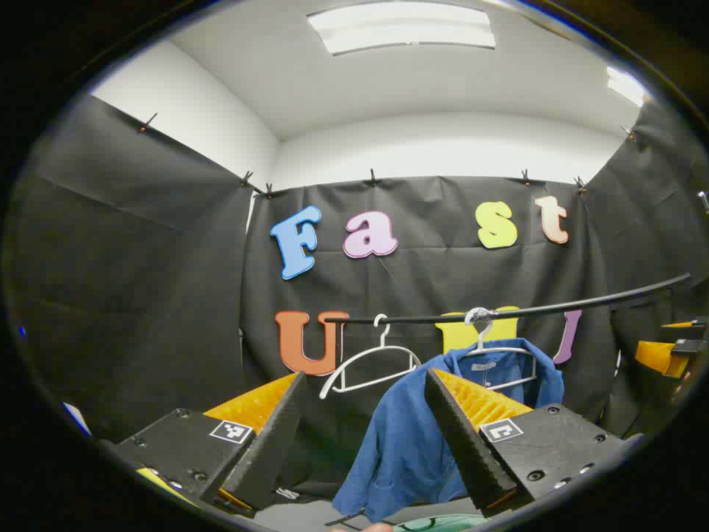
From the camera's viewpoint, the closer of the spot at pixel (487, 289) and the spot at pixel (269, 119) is the spot at pixel (487, 289).
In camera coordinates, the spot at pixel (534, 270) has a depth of 67.1 cm.
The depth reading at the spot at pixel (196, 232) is 80.8 cm.
